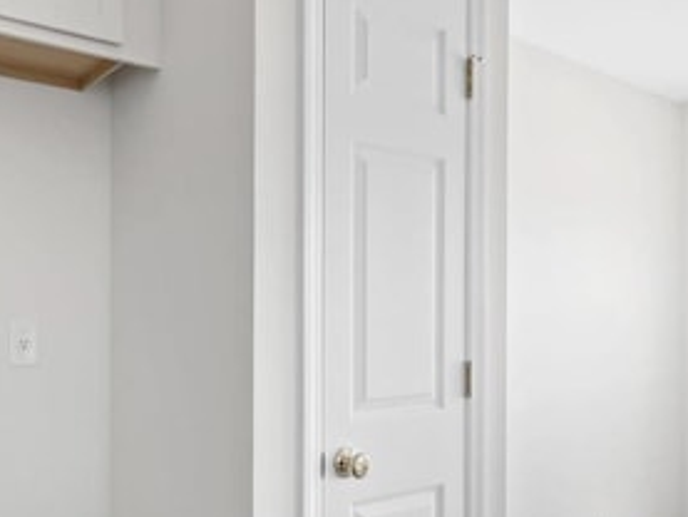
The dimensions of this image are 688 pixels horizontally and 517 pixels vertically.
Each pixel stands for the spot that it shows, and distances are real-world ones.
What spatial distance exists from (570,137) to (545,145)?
0.21m

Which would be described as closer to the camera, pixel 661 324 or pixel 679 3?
pixel 679 3

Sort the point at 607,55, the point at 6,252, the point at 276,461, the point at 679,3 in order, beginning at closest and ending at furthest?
the point at 276,461, the point at 6,252, the point at 679,3, the point at 607,55

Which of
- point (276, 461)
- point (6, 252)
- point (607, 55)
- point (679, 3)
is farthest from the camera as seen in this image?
point (607, 55)

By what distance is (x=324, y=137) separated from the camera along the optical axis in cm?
165

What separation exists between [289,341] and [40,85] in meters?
1.06

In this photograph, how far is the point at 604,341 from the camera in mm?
3799

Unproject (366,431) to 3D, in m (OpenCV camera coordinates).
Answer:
(0.05, 0.41, 1.68)

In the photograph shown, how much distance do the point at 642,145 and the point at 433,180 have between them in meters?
2.69

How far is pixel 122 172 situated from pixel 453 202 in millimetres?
917

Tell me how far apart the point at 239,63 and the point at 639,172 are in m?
3.13

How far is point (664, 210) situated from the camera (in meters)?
4.28

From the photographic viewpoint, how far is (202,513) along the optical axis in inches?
63.4

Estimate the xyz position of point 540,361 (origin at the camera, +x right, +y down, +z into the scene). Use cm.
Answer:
(93, 50, 346)

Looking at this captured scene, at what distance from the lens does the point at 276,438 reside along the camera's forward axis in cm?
152

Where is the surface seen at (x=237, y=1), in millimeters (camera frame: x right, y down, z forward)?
(-235, -550, 1607)

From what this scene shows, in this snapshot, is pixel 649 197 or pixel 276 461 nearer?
pixel 276 461

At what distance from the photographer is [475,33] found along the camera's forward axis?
2010 mm

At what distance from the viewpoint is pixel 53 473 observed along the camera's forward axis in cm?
191

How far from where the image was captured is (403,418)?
1753 millimetres

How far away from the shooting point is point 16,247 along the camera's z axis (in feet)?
6.26

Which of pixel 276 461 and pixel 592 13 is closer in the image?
pixel 276 461

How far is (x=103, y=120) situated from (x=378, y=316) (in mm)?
1007
